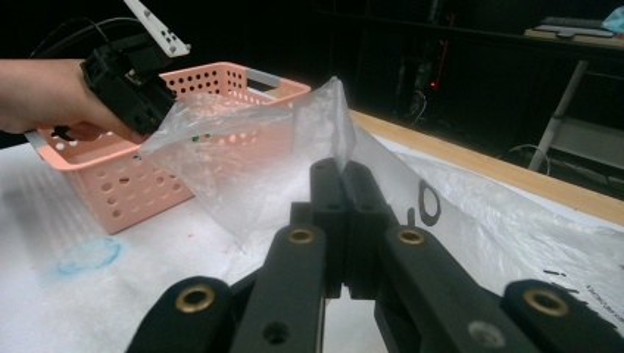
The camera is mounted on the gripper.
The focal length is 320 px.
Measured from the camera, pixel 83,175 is 10 inches away.
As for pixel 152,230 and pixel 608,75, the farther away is pixel 608,75.
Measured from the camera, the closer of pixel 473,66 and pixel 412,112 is pixel 473,66.
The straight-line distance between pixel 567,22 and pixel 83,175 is 57 inches.
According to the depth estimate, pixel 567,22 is 43 inches from the camera.
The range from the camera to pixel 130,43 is 12 inches.
